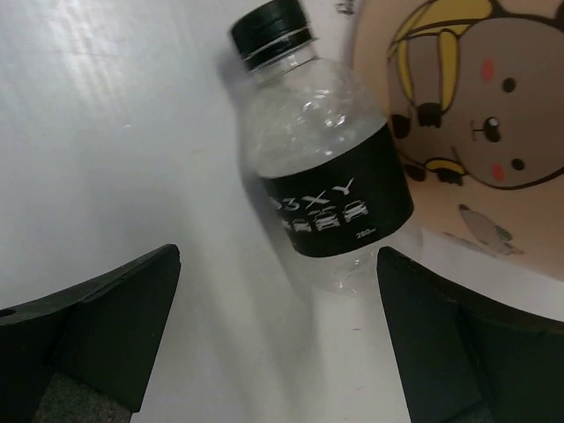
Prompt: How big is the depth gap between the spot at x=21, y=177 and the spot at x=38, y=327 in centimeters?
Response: 6.6 cm farther.

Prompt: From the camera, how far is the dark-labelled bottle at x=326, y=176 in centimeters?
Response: Its depth is about 13.0 cm.

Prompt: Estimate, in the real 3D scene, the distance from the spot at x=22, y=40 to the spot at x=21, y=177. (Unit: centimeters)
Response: My estimate is 5.1 cm.

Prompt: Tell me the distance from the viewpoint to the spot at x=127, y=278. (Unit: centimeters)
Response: 10.3 cm, roughly.

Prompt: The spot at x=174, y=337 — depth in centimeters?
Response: Estimated at 17.3 cm.

